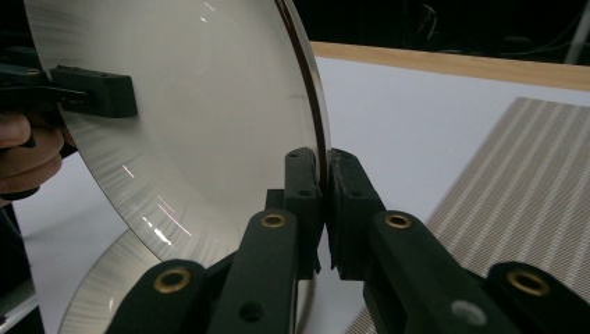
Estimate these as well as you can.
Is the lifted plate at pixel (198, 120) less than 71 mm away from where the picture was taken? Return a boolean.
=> False
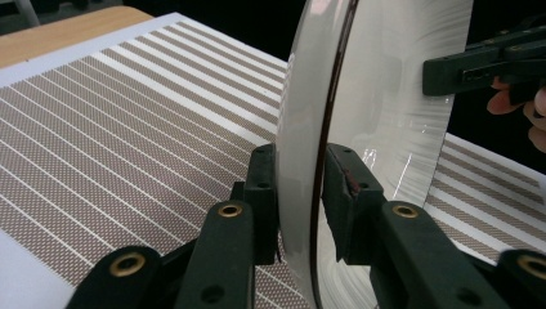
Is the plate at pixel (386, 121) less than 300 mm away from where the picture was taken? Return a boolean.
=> True
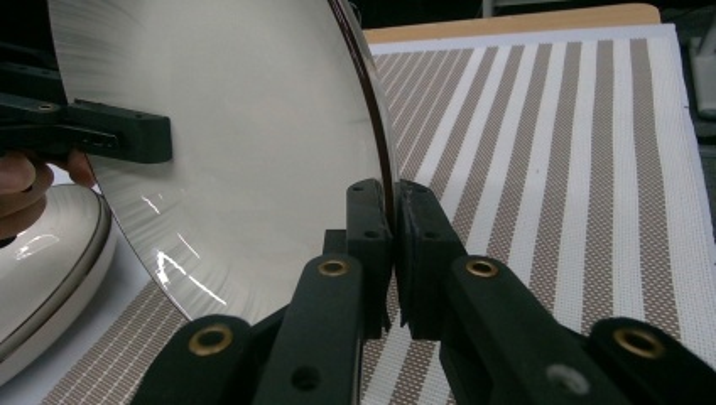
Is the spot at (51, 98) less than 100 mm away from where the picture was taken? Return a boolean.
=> False
